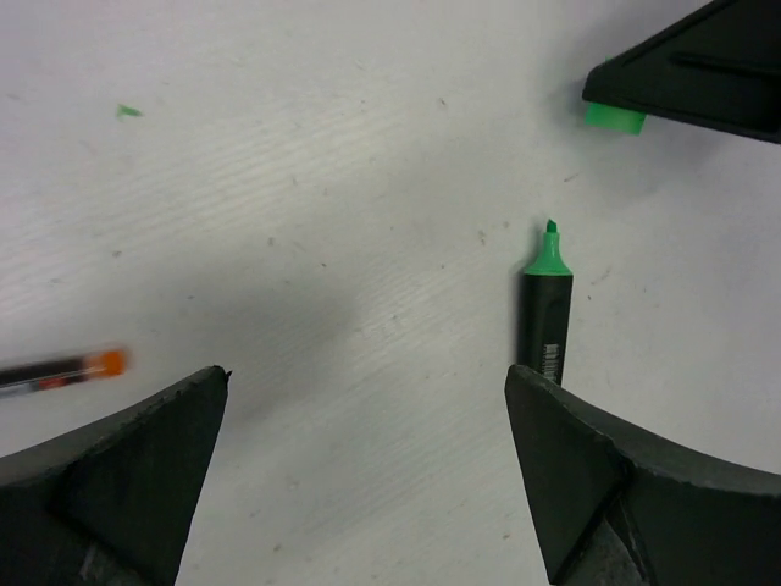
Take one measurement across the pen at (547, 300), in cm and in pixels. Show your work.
Real size ≈ 2.4 cm
Edges: (520, 298), (569, 303)
Apparent size = √((569 - 520)² + (303 - 298)²) = 49 px
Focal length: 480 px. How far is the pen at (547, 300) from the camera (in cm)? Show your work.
Distance from the camera = focal length × real size / apparent size = 480 × 2.4 / 49 = 23.5 cm
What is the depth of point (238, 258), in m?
0.193
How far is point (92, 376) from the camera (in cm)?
17.2
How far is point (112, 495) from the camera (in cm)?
8.6
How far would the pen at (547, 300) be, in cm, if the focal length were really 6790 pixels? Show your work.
Distance from the camera = focal length × real size / apparent size = 6790 × 2.4 / 49 = 332.6 cm
